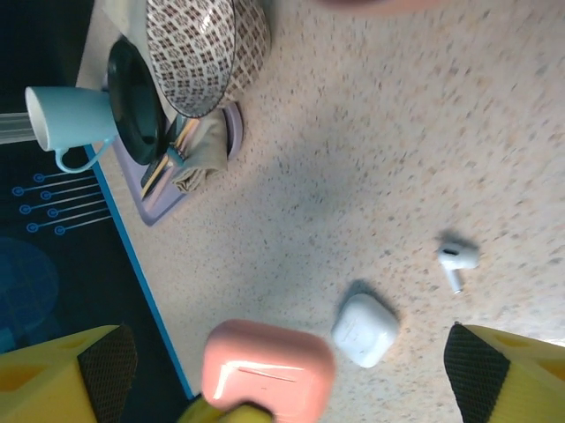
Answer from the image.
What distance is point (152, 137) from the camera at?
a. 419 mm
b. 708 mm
a
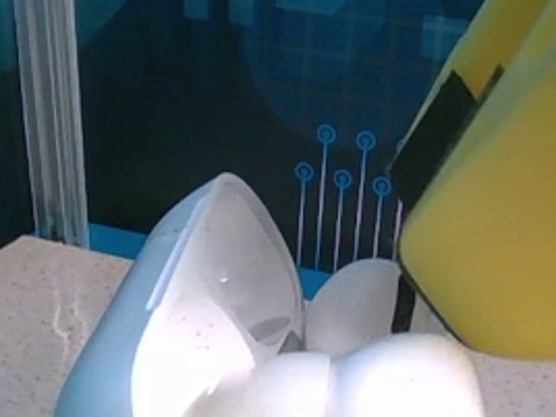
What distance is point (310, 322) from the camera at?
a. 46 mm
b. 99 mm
b
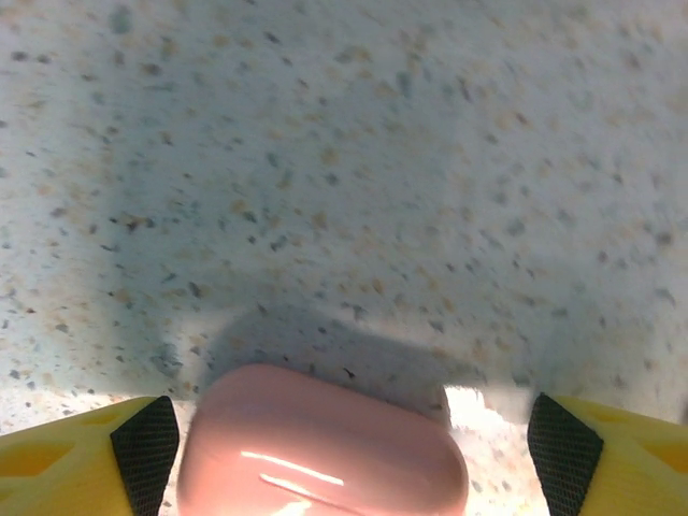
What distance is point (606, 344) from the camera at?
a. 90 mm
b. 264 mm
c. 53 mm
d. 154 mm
a
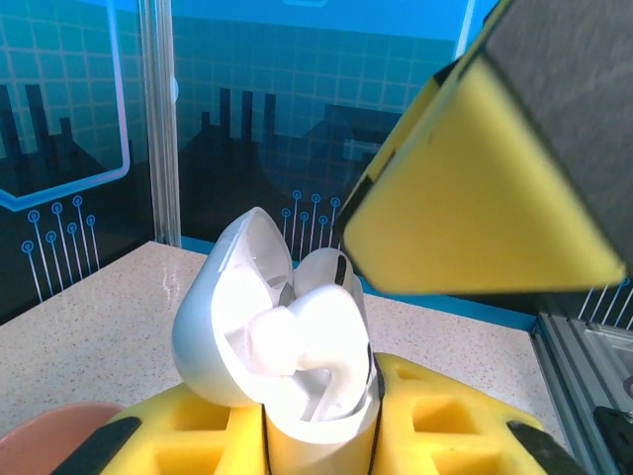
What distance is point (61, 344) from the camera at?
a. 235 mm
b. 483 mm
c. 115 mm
b
